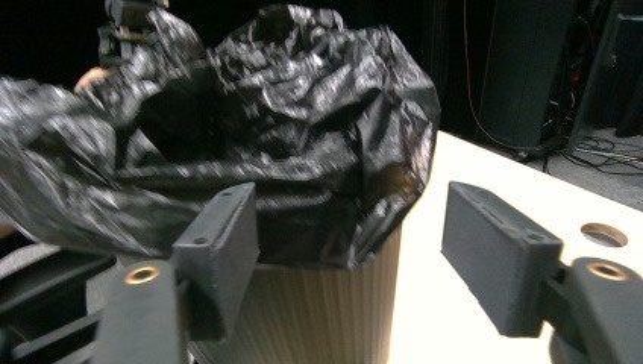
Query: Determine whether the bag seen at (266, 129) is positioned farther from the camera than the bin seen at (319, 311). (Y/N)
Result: N
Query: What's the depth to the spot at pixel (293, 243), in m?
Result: Looks like 0.158 m.
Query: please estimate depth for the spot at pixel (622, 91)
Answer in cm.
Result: It's 180.8 cm away.
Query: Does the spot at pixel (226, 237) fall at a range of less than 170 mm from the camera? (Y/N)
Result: Y
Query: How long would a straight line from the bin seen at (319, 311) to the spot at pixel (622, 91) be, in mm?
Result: Roughly 2378 mm in a straight line.
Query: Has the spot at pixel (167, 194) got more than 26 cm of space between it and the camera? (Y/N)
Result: N
